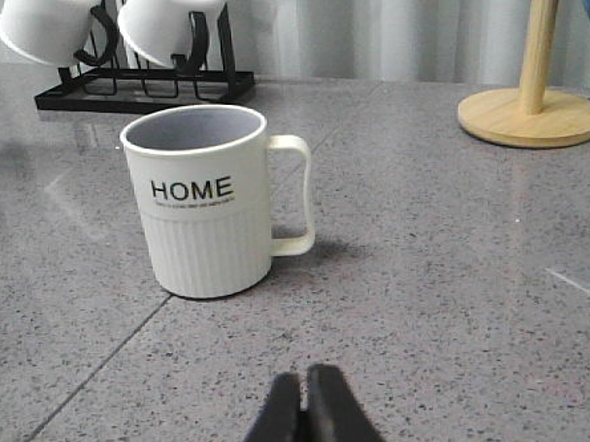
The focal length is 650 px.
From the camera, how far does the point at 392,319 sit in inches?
14.35

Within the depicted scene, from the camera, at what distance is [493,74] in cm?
76.1

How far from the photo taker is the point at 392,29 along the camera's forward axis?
2.569 feet

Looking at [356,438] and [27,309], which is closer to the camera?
[356,438]

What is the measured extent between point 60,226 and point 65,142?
0.623ft

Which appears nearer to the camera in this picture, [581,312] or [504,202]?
[581,312]

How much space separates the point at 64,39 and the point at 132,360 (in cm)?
46.0

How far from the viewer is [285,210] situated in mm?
495

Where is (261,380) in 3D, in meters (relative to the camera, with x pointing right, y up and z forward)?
(-0.017, -0.080, 0.327)

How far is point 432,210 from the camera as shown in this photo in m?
0.478

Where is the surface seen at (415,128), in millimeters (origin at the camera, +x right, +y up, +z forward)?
(115, 89, 630)

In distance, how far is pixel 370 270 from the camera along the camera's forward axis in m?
0.411

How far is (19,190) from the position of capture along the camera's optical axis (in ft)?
1.841

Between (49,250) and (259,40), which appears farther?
(259,40)

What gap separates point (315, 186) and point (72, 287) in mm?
207

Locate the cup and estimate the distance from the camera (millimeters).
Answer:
[209,209], 361 millimeters

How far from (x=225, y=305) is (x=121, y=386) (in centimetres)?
8.1

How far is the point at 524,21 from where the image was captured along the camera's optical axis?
28.12 inches
